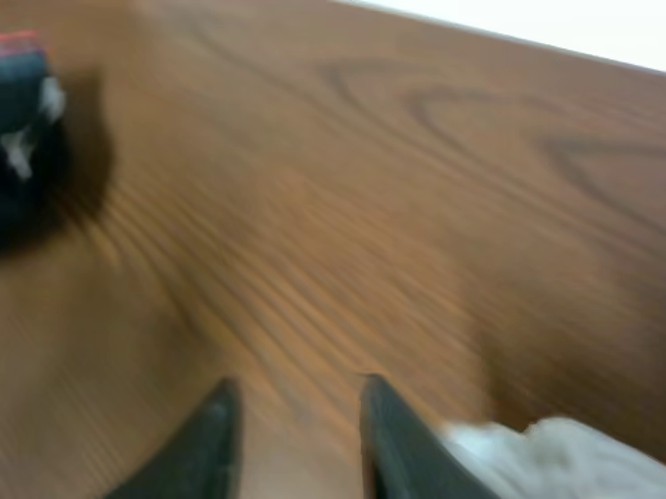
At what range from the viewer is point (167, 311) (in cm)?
29.9

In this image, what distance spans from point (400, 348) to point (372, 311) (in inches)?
1.11

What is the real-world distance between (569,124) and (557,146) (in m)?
0.023

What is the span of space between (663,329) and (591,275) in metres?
0.042

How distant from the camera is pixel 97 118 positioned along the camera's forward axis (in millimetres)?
425

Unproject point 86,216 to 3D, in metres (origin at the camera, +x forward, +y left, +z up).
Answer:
(0.358, 0.204, 0.027)

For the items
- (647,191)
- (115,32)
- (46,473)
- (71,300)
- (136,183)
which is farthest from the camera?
(115,32)

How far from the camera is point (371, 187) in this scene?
1.069 ft

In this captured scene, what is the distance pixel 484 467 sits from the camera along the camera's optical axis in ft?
0.725

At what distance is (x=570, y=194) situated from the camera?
0.974ft

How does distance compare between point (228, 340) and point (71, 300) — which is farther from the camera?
point (71, 300)

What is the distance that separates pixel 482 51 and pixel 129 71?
0.348 m

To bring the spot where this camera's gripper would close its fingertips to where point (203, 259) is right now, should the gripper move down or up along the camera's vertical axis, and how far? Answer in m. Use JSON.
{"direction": "up", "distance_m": 0.027}

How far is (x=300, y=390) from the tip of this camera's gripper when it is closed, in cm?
17.0

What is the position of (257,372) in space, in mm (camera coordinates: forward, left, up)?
(267, 46, -74)

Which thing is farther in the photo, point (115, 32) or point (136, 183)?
point (115, 32)

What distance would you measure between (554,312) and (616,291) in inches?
1.42

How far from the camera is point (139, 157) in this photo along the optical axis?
1.263 ft

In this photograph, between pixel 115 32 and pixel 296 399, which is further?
pixel 115 32

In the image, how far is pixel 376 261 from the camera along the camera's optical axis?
0.964ft

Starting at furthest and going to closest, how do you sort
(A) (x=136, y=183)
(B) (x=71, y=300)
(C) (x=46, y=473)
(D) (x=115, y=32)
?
1. (D) (x=115, y=32)
2. (A) (x=136, y=183)
3. (B) (x=71, y=300)
4. (C) (x=46, y=473)

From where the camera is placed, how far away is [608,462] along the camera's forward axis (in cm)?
21.6

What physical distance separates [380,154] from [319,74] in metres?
0.115

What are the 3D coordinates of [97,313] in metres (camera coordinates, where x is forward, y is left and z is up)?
(0.306, 0.166, -0.046)

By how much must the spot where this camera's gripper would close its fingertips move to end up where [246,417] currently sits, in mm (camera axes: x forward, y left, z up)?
(159, 42, -62)

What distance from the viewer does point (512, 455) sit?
223mm

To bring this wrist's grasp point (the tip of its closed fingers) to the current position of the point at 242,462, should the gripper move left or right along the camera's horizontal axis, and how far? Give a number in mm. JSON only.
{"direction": "left", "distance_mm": 42}
